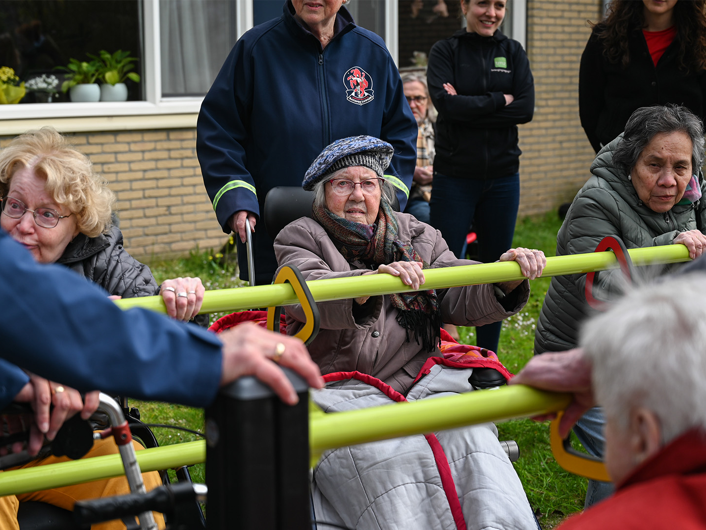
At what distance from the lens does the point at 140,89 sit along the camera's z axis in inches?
307

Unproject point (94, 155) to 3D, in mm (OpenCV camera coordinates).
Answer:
(-2129, -900, 7376)

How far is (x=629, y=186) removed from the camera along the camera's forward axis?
334cm

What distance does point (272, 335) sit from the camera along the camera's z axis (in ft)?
4.33

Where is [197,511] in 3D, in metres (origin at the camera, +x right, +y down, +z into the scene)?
(-0.44, 0.70, 2.52)

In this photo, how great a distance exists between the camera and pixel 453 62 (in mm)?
5507

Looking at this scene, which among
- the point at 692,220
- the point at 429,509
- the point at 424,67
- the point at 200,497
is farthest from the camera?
the point at 424,67

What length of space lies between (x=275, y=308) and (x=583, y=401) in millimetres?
1240

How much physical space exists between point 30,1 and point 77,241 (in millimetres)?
5225

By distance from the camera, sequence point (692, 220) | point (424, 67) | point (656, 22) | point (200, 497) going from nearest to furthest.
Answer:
point (200, 497), point (692, 220), point (656, 22), point (424, 67)

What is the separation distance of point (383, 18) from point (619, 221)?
6.12m

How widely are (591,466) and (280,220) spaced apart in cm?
198

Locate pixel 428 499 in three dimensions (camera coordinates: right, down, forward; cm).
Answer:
(21, 66, 252)

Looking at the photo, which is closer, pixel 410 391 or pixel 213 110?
pixel 410 391

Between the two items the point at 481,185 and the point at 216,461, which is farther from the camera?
the point at 481,185

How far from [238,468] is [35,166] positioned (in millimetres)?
1840

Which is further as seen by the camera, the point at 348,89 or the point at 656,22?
the point at 656,22

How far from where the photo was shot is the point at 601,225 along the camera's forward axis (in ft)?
10.6

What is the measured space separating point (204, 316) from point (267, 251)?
0.87 metres

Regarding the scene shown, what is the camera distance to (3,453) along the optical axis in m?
1.95

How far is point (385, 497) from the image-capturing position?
2489 millimetres

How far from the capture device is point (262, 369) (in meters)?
1.25

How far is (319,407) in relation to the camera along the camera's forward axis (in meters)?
2.65
